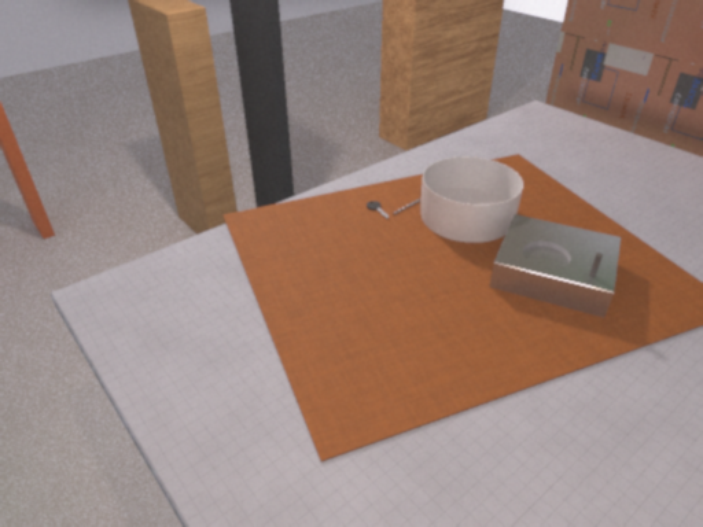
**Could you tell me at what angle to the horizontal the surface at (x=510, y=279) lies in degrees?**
90°

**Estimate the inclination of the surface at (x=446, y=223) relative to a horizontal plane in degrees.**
88°

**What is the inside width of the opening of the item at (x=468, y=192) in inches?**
5.0 in

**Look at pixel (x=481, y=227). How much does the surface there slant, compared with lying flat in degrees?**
88°

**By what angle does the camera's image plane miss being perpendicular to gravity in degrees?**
52°

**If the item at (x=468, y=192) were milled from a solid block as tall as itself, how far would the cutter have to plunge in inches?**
1.9 in

